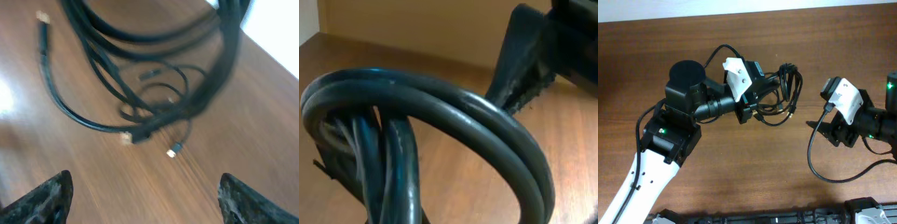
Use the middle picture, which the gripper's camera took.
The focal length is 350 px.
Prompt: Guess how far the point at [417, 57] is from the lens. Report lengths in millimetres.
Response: 924 millimetres

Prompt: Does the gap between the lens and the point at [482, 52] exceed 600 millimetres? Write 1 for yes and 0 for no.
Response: 1

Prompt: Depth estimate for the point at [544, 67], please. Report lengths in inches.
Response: 8.5 inches

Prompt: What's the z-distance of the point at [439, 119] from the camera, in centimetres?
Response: 8.3 centimetres

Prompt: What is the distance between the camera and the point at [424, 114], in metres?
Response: 0.083 metres

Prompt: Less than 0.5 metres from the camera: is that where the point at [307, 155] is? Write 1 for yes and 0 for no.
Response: 0

